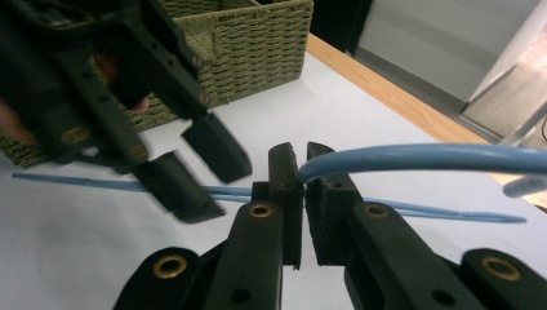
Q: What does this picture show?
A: It shows two black grippers working with a thin blue object on a white surface, with a woven basket behind them.
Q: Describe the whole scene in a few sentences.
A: Black gripper fingers with brass-coloured fittings reach over a white surface with a wooden edge, and a second black gripper comes in from the left. A smooth light blue rod or tube is held at the fingertips, and more of the blue material lies across the surface behind. A woven basket sits at the back, with a grey floor visible beyond the table.
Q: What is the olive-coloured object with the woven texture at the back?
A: It is a woven basket.
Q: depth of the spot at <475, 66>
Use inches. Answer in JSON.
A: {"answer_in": 50.7}
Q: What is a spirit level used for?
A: A spirit level is used to check whether a surface is level or upright.
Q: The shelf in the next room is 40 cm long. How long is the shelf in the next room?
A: The shelf in the next room is 40 cm long.
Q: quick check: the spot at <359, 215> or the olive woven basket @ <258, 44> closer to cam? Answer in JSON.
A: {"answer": "spot at <359, 215>"}
